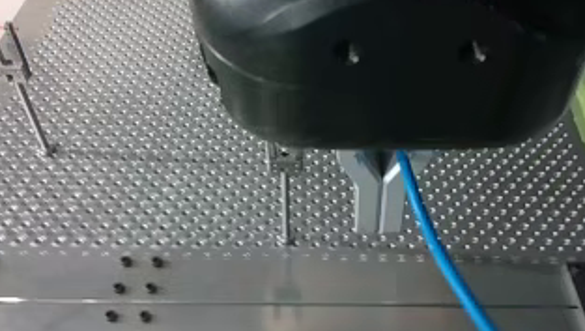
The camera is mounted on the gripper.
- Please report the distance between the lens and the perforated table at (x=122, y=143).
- 69.8 cm
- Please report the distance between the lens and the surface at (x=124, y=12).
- 90.0 cm
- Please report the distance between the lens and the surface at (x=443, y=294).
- 54.8 cm
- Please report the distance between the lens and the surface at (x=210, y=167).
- 67.2 cm
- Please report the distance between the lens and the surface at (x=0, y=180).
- 65.5 cm
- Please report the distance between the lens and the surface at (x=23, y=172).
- 66.4 cm
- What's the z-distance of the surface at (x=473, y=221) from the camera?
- 61.4 cm
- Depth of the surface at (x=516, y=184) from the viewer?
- 65.3 cm
